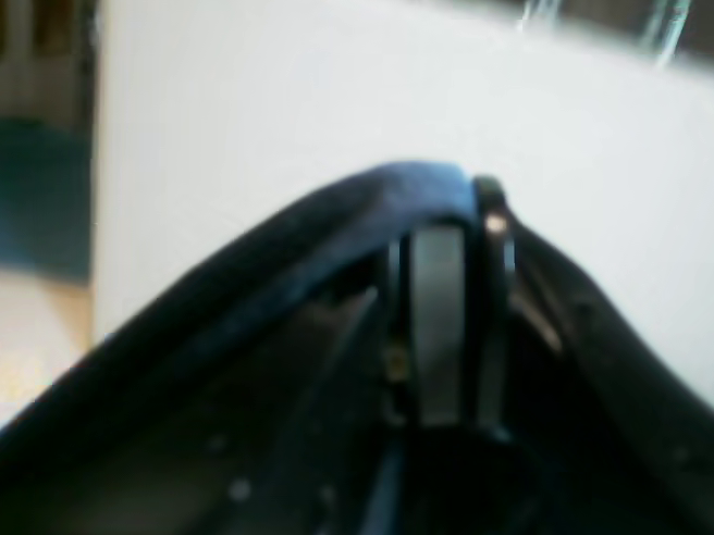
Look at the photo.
Q1. For this image, determine the depth of the spot at x=319, y=104. Measure in cm. Just the number.
A1. 54.4

Q2. Camera-to-spot at x=309, y=20 range (cm)? Just the number.
A2. 52.1

Q3. Please tell me the depth of the spot at x=594, y=95 as seen from the camera. Measure in cm. Just the number.
A3. 52.7

Q4. The spot at x=544, y=212 and the spot at x=594, y=95: distance (cm)? Just the number.
A4. 12.3

Q5. How far away does the spot at x=533, y=199 sit from the point where this was shot (cm)? Just the number.
A5. 57.0

Q6. Is the spot at x=506, y=129 farther from the camera than the spot at x=26, y=374? Answer yes or no.
A6. no

